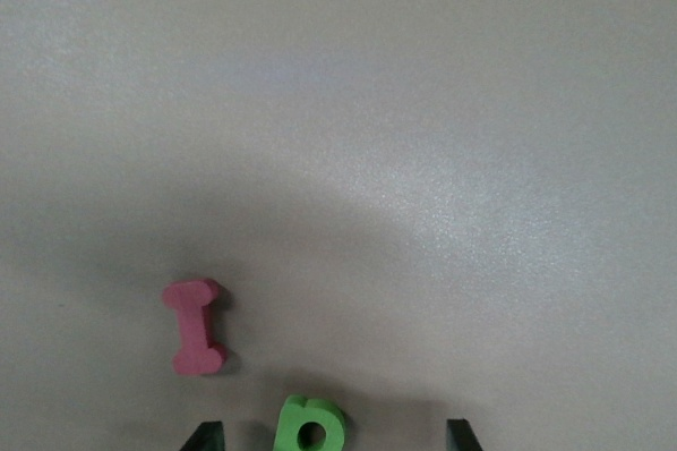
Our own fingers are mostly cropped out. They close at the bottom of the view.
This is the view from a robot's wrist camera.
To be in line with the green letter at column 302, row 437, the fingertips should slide 1.2 centimeters left.
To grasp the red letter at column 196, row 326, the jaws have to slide left.
